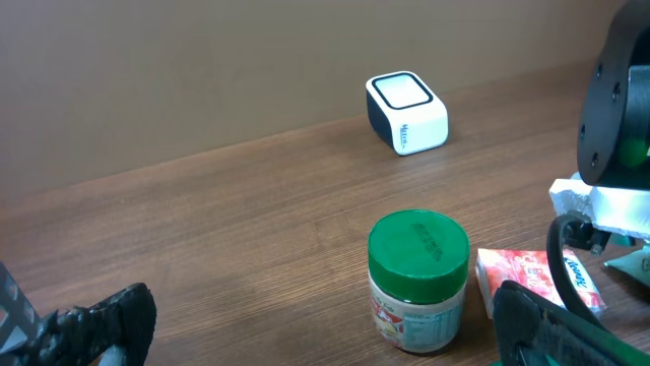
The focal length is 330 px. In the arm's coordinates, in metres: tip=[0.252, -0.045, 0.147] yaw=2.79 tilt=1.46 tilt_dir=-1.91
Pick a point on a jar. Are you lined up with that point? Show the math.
Jar: pixel (418, 242)
Where the gripper would land if it went straight down: below the picture
Gap right in the picture ≈ 0.051 m
Gap up in the picture ≈ 0.098 m
Picture right, in the arm's axes = (cos(yaw), sin(yaw)) = (cos(2.79), sin(2.79)) = (-0.939, 0.344)
Picture up, in the arm's axes = (-sin(yaw), cos(yaw)) = (-0.344, -0.939)
Move = gap right × picture right + gap up × picture up = 0.051 × (-0.939, 0.344) + 0.098 × (-0.344, -0.939) = (-0.082, -0.074) m
New position = tip + move = (0.252, -0.045) + (-0.082, -0.074) = (0.170, -0.119) m
Distance to move = √((-0.082)² + (-0.074)²) = 0.110 m
Lined up (within 0.02 m)? 0.110 ≥ 0.02, so no
